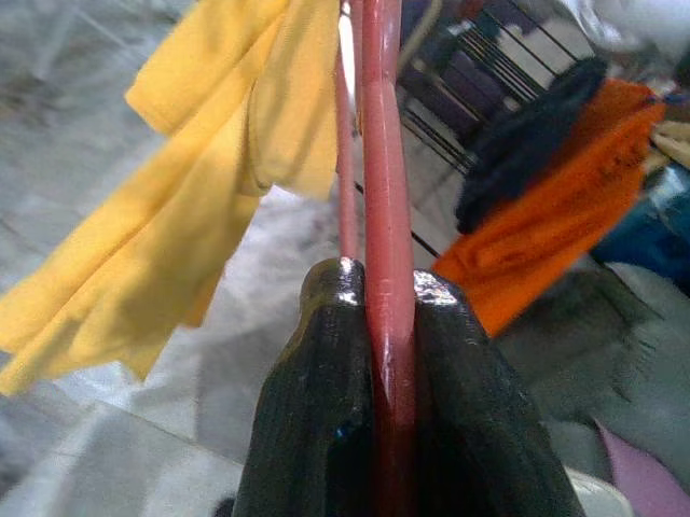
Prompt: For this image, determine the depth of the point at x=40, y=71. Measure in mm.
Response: 976

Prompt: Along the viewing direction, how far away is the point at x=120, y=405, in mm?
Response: 741

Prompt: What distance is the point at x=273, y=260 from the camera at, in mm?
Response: 1117

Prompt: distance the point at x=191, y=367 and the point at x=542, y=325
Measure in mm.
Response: 754

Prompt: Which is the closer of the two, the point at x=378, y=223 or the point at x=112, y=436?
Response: point at x=378, y=223

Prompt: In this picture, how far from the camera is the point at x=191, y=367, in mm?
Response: 846

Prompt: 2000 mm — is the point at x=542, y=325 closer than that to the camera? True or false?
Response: True

